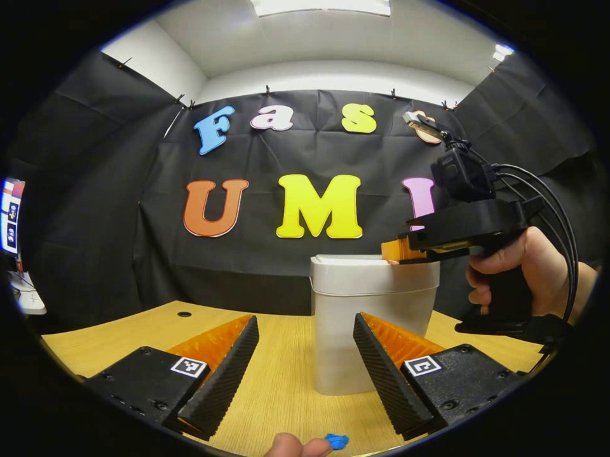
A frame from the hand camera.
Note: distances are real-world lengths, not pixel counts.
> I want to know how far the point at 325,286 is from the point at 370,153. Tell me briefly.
The distance is about 82.0 centimeters.
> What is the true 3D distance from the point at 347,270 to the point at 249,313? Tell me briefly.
Best guess: 59.5 centimeters.
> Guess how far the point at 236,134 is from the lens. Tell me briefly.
About 85.6 centimeters.
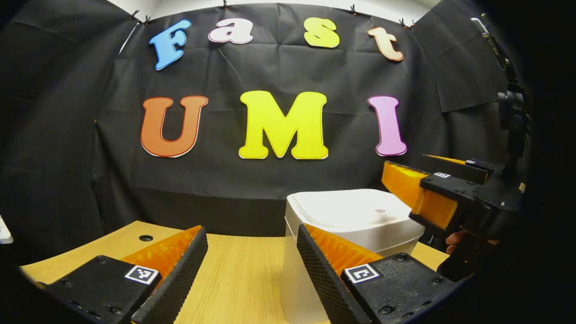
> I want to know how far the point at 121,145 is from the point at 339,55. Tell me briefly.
The distance is about 103.2 centimeters.
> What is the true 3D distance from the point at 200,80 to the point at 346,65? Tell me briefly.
Best guess: 64.2 centimeters.
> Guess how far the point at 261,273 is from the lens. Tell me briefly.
About 41.6 centimeters.
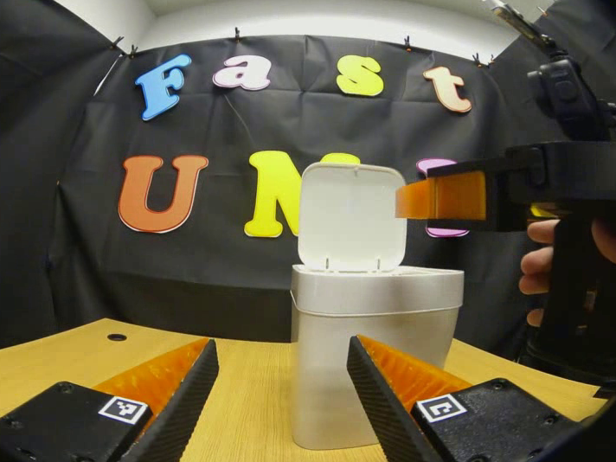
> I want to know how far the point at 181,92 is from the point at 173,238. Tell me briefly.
The distance is about 60.5 centimeters.
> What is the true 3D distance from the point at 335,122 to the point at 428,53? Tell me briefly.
Best guess: 67.8 centimeters.
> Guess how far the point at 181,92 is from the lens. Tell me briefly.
About 80.0 centimeters.
